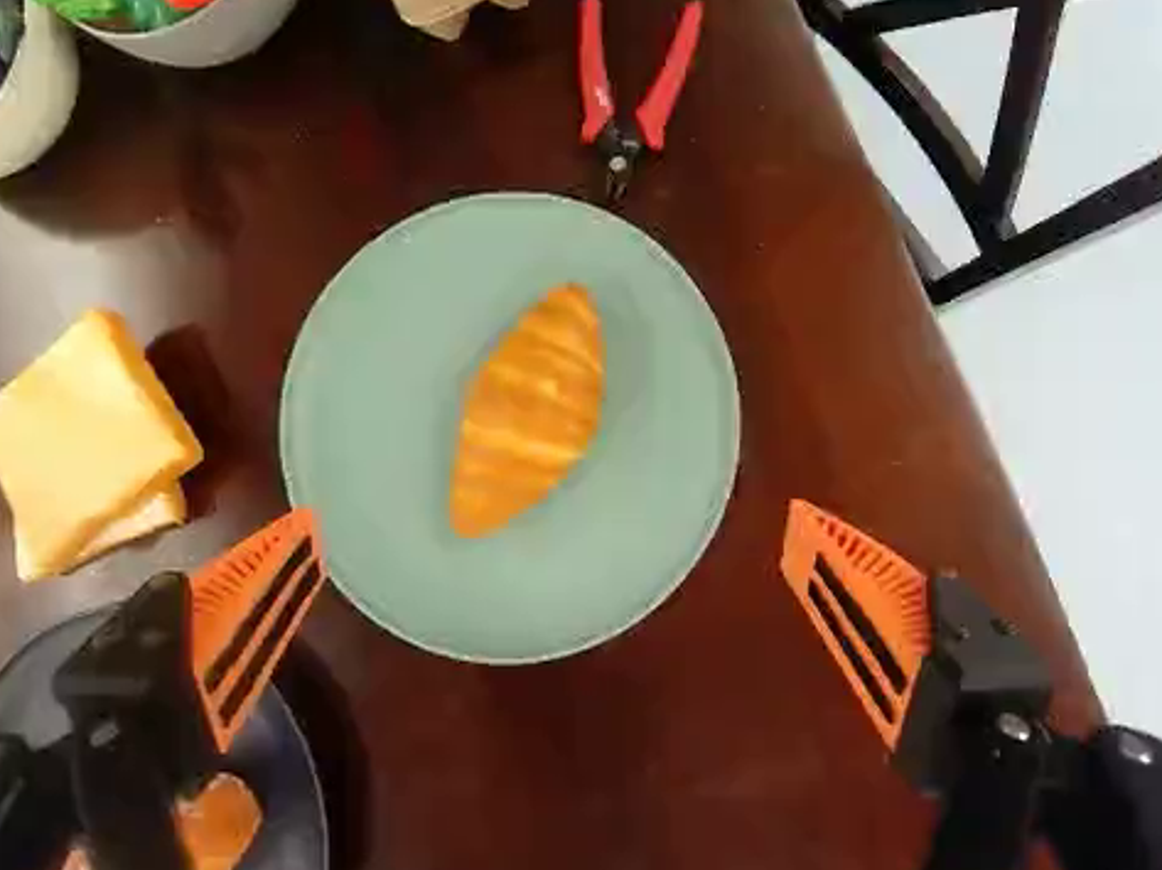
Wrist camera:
* **estimated width of the square yellow bread slice near x=82, y=436:** 11.0 centimetres.
* **the orange croissant near x=531, y=406 measured width:** 6.6 centimetres.
* **closer one (the square yellow bread slice near x=82, y=436, the orange croissant near x=531, y=406):** The orange croissant.
